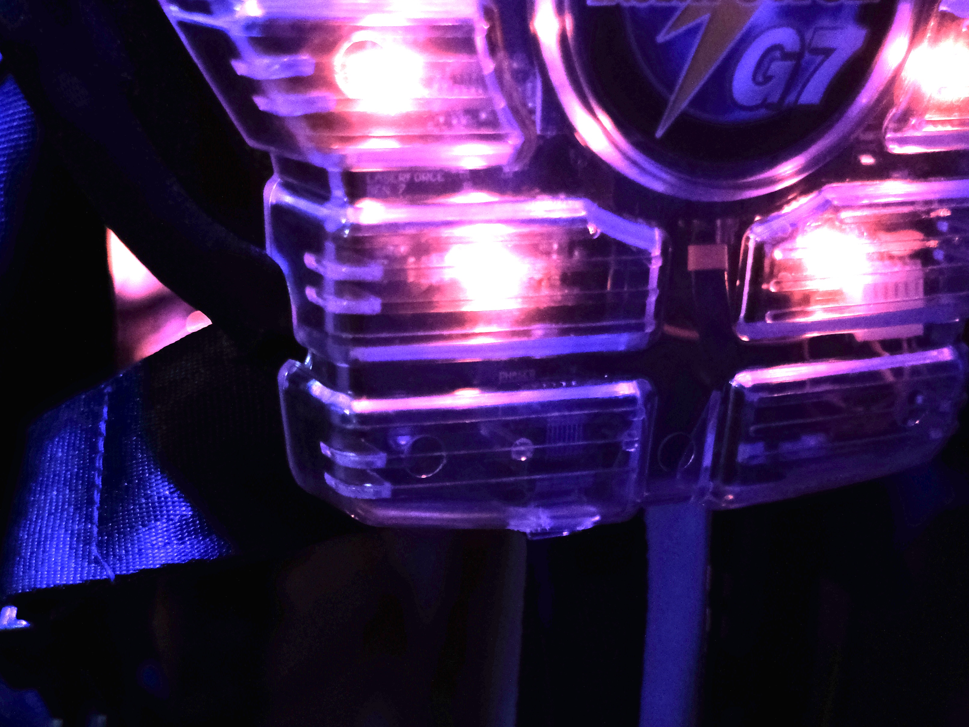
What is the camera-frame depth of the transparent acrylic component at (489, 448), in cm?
36.3
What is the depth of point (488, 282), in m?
0.336
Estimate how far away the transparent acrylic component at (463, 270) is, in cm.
35.1
